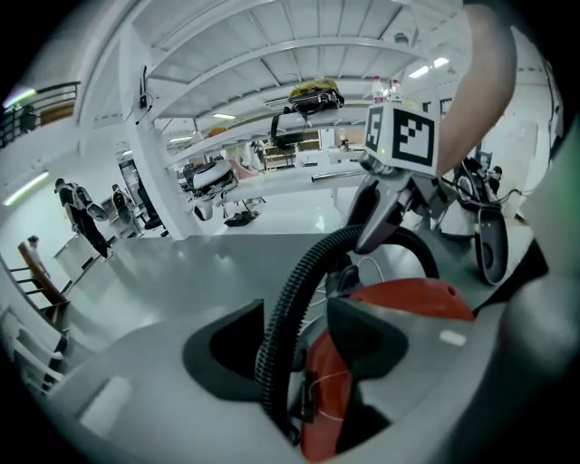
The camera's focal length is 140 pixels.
I want the depth gap: how far behind the surface at (x=181, y=267) is the surface at (x=173, y=246), in cm?
Answer:
26.1
Determine whether the surface at (x=308, y=202) is positioned farther from the camera than the surface at (x=217, y=160).
Answer:
Yes
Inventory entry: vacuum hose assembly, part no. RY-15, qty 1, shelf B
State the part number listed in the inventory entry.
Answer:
Part no. RY-15
Can you estimate how far the black ribbed hose @ (x=312, y=264) is from the surface at (x=192, y=202), in cm?
Answer:
126.2
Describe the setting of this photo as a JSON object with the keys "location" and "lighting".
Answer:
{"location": "indoor workshop or lab", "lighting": "bright overhead lights"}
At what distance from the camera does the black ribbed hose @ (x=312, y=264) appear, in cm?
Answer:
15.8
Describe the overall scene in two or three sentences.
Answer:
A wide fisheye view shows a bright, white industrial-looking room with a gripper's dark fingertips in the foreground, near a red object and a curved black ribbed hose. A person's arm reaches in from the right beside another gripper-like device carrying a cube with black-and-white square markers. People can be seen in the background on the left.
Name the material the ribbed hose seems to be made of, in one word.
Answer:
Plastic
